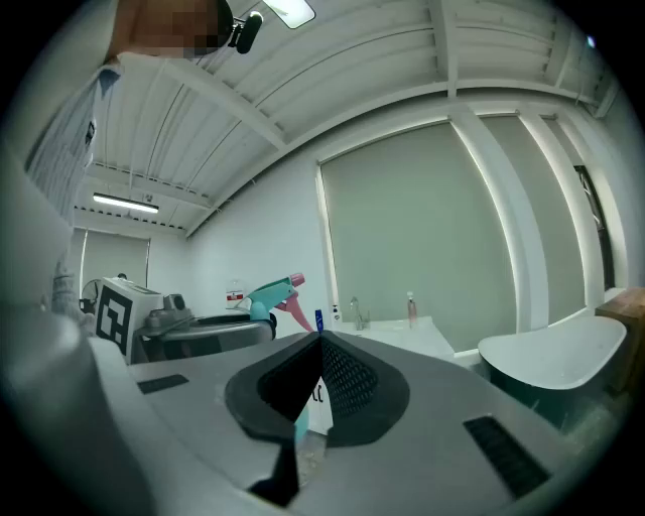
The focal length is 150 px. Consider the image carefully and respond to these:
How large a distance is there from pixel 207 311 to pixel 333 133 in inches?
145.20

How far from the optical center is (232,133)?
136.2 centimetres

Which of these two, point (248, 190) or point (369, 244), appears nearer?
point (369, 244)

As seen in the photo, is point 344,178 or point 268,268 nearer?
point 344,178

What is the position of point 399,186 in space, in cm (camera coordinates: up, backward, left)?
(64.4, -124.8, -71.4)

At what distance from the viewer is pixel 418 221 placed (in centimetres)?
115.0

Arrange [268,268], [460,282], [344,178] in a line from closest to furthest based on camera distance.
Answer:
[460,282], [344,178], [268,268]

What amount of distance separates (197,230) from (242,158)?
2765 millimetres

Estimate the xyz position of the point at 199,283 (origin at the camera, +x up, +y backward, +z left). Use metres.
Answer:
(-0.616, -2.875, 2.793)

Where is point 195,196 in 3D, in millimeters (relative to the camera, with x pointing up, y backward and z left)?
(1130, -2239, 2371)

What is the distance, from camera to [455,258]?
98.4cm

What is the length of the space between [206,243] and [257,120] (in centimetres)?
274.8

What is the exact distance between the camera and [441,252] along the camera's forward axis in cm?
104.2

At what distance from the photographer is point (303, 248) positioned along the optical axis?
1.480 metres

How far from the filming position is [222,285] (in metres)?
2.264

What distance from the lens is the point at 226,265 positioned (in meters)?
2.246

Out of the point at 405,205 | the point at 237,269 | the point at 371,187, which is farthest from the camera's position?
the point at 237,269

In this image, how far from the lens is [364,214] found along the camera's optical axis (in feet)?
4.574

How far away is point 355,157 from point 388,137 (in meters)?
0.432

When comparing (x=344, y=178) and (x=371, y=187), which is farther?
(x=344, y=178)

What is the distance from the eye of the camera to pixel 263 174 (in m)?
2.012

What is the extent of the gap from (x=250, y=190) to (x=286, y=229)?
1131 millimetres

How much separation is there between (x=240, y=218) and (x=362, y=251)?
1916 millimetres
